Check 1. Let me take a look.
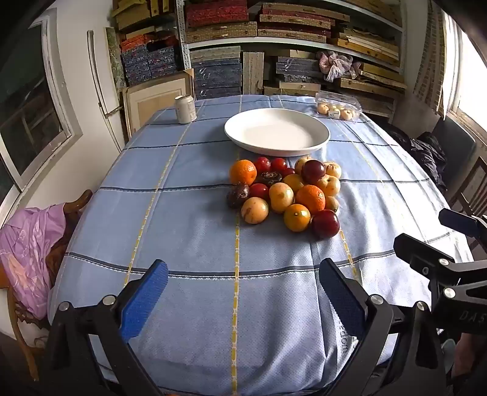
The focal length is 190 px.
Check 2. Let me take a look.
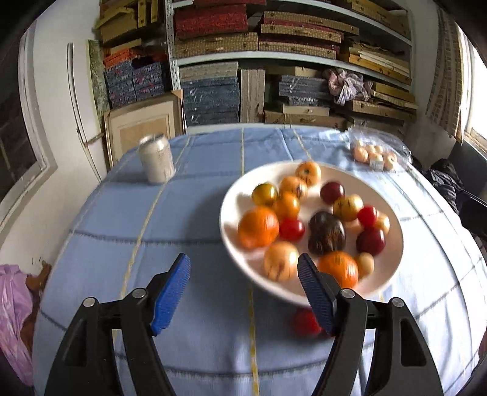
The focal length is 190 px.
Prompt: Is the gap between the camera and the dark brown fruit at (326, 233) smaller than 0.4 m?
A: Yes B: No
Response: A: Yes

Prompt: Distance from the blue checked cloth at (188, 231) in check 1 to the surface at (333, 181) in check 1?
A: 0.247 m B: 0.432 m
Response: A: 0.247 m

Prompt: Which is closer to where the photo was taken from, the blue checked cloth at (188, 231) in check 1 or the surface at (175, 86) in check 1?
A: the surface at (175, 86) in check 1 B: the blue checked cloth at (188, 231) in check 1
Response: B: the blue checked cloth at (188, 231) in check 1

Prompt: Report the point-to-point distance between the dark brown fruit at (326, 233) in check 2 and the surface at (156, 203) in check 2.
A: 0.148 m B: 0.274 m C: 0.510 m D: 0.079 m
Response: B: 0.274 m

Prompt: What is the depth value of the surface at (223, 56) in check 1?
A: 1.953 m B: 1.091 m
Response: B: 1.091 m

